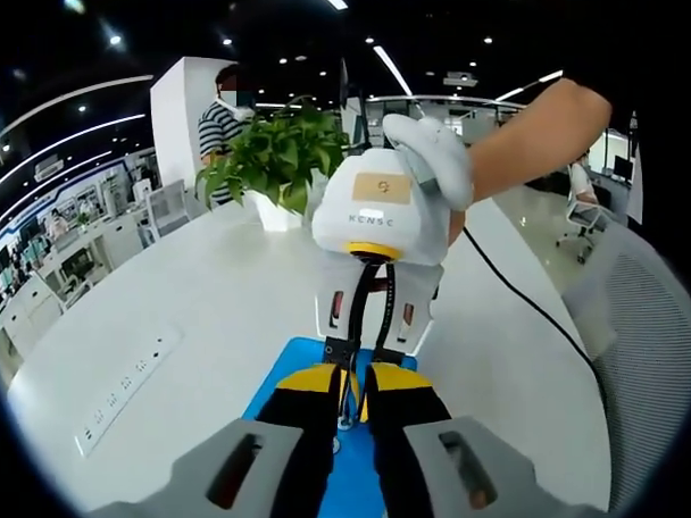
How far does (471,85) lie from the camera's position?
13.129 ft

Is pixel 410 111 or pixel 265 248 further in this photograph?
pixel 410 111

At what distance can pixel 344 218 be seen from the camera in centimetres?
10.3

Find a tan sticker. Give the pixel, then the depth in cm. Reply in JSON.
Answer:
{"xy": [383, 188], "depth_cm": 10.0}

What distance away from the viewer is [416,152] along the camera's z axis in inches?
4.01

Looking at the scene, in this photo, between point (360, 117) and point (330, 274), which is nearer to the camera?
point (330, 274)

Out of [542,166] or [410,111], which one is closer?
[542,166]

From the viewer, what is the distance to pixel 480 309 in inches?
11.56

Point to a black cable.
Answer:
[517, 292]

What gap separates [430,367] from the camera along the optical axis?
9.10 inches

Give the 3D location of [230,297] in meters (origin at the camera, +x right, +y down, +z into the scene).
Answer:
(-0.202, 0.067, 0.383)

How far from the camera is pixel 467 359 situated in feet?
0.752

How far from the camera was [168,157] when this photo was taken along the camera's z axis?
7.791 feet

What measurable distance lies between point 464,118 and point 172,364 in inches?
253.25

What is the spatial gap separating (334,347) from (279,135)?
478 millimetres

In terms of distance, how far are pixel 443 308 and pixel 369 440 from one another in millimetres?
206

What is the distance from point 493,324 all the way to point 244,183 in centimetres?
53.5

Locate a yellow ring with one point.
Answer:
(375, 249)

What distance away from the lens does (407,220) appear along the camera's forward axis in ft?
0.318

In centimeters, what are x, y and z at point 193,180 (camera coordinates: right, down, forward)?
(-187.1, -96.1, 241.1)
